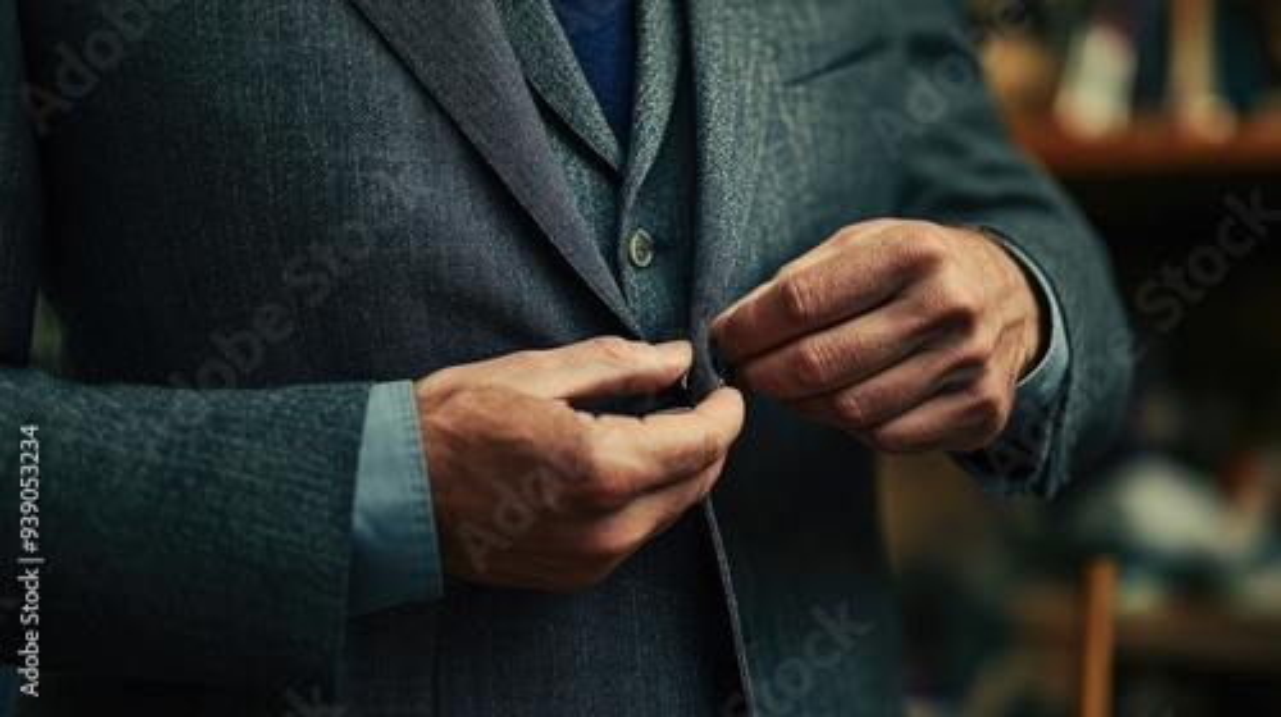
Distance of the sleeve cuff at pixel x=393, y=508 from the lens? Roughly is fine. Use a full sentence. The distance from the camera to the sleeve cuff at pixel x=393, y=508 is 908 millimeters.
